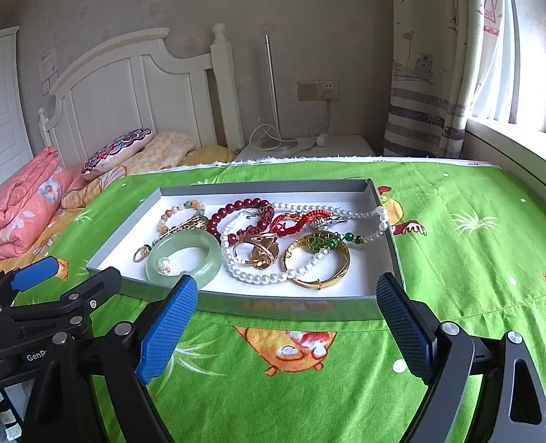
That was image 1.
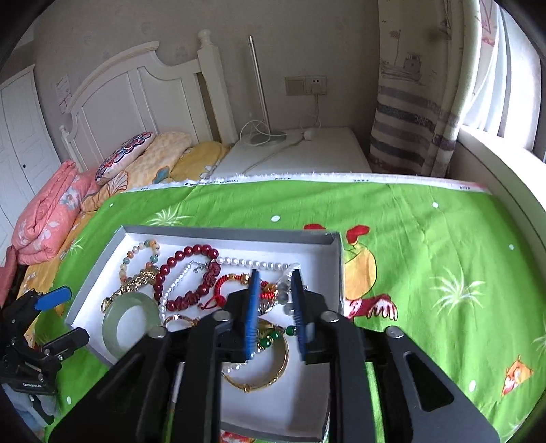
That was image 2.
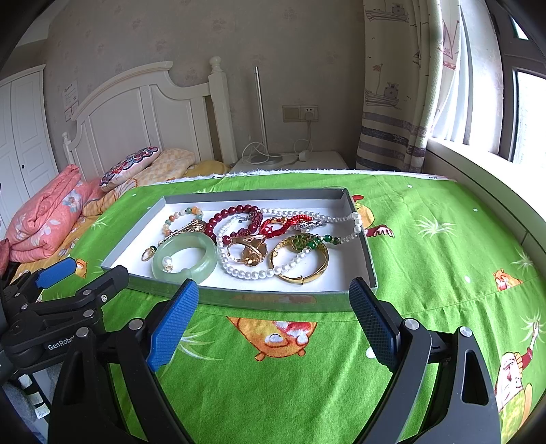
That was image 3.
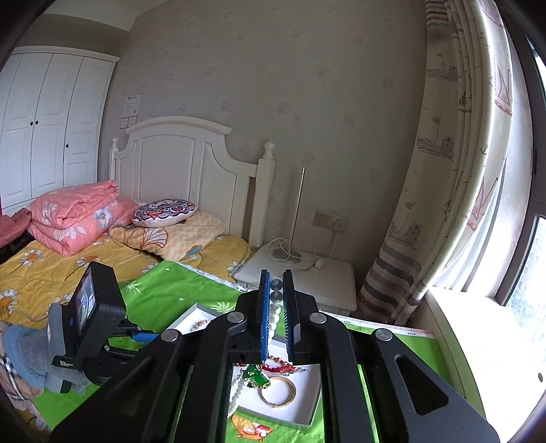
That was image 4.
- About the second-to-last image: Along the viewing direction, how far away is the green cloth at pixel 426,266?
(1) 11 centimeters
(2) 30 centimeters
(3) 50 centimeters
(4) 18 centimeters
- (4)
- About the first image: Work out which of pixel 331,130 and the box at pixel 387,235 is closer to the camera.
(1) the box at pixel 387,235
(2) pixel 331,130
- (1)
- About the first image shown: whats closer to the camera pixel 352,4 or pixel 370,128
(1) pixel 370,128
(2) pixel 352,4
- (2)
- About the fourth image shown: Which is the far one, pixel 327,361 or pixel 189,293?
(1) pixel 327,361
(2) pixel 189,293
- (2)
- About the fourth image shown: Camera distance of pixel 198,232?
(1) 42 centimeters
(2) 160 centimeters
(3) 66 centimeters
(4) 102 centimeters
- (4)
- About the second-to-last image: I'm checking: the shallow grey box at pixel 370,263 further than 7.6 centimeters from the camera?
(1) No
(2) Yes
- (2)
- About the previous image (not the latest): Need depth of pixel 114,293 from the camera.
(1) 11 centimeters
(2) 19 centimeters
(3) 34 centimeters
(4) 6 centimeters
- (1)
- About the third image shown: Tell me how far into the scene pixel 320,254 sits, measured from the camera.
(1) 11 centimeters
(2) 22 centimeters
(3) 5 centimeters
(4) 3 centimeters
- (2)
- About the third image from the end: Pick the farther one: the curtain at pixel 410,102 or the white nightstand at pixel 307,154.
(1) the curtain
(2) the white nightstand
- (2)
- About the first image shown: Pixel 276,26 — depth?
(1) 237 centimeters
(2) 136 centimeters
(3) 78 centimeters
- (3)
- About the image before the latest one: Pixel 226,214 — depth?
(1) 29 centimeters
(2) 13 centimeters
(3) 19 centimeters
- (1)
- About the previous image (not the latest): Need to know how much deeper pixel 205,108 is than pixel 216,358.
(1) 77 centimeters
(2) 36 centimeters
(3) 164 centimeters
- (1)
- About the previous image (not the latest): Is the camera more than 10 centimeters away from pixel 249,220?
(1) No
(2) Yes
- (2)
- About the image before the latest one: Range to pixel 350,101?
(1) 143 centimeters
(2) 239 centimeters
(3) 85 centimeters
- (3)
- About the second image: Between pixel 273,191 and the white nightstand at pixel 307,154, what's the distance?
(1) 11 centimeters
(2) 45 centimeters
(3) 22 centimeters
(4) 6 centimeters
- (2)
